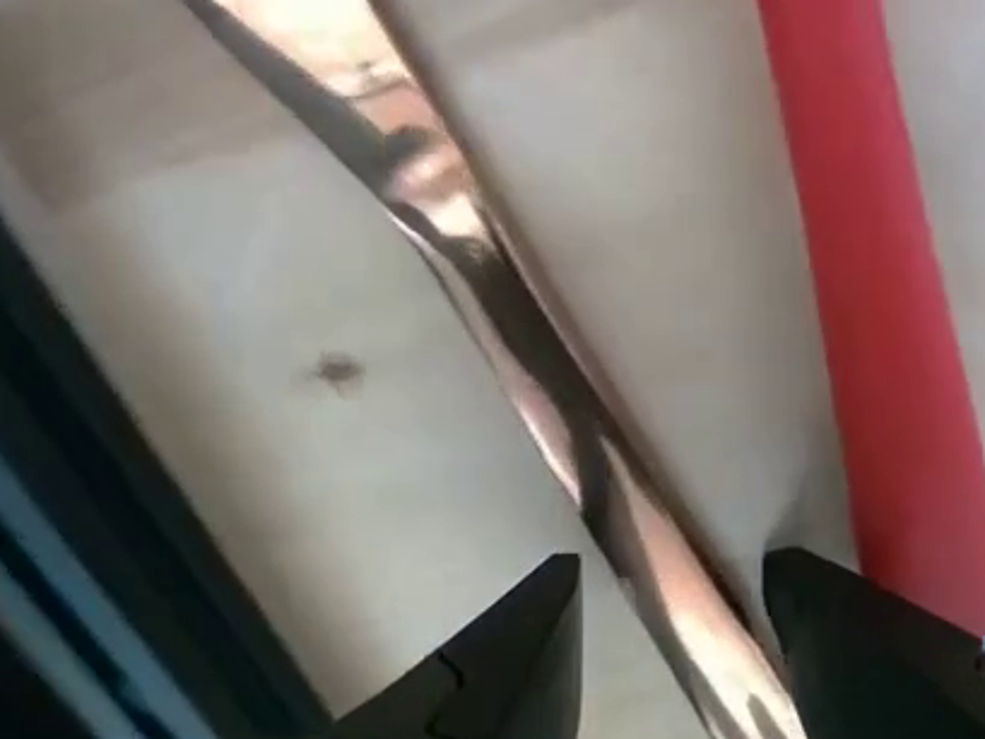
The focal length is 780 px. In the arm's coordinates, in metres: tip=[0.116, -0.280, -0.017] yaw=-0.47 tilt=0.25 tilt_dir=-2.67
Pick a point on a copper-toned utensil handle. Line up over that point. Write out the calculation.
Copper-toned utensil handle: pixel (526, 362)
Where the gripper would land: (675, 576)
Error right in the image ≈ -0.019 m
Error up in the image ≈ 0.033 m
Image right, in the arm's axes = (cos(yaw), sin(yaw)) = (cos(-0.47), sin(-0.47)) = (0.892, -0.453)
Image up, in the arm's axes = (-sin(yaw), cos(yaw)) = (0.453, 0.892)
Move = error right × image right + error up × image up = -0.019 × (0.892, -0.453) + 0.033 × (0.453, 0.892) = (-0.002, 0.038) m
Goal = tip + move = (0.116, -0.280) + (-0.002, 0.038) = (0.114, -0.242) m
Length of the move = √((-0.002)² + 0.038²) = 0.038 m
Lined up before moving (within 0.02 m)? 0.038 ≥ 0.02, so no
